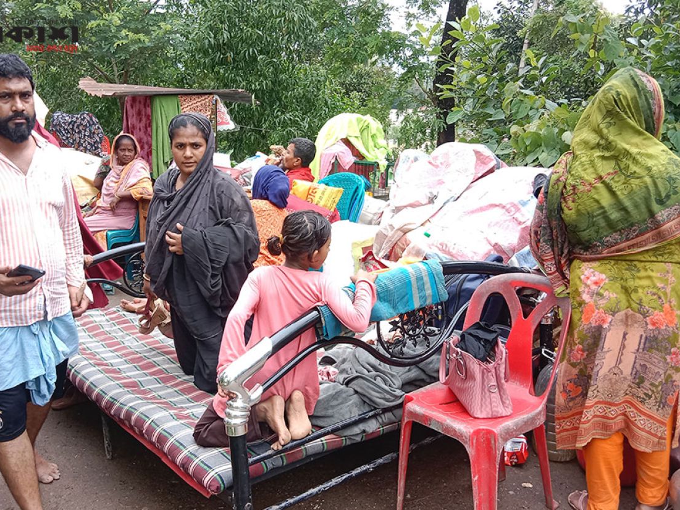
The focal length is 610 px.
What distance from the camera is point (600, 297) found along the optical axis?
2.49 m

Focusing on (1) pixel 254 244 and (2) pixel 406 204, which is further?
(2) pixel 406 204

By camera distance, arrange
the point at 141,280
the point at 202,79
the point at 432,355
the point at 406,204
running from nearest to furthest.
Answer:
the point at 432,355 < the point at 141,280 < the point at 406,204 < the point at 202,79

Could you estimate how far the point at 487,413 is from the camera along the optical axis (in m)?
2.39

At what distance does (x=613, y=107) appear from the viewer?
95.4 inches

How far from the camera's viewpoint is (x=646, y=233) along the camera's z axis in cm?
241

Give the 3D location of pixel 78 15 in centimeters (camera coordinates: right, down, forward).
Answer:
(-538, -493, 1209)

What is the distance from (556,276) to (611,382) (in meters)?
0.48

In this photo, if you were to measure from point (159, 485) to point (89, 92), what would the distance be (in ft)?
19.8

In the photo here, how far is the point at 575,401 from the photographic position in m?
2.64

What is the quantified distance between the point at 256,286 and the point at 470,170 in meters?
3.26

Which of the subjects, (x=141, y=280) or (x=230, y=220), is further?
(x=141, y=280)

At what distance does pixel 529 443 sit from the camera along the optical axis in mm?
3410

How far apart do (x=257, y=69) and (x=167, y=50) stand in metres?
2.42

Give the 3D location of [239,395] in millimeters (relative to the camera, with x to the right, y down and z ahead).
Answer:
(-338, 474, 2025)

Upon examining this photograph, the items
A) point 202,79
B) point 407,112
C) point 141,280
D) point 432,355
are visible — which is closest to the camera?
point 432,355

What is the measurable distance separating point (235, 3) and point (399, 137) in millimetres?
3903

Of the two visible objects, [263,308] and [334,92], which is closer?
[263,308]

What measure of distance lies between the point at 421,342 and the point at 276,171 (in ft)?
7.60

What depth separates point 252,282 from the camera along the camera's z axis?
2381mm

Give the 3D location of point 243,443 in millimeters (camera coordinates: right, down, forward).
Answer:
(-336, 650, 2076)

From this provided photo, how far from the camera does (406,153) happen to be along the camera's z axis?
6308 mm

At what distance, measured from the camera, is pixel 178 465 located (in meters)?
2.35
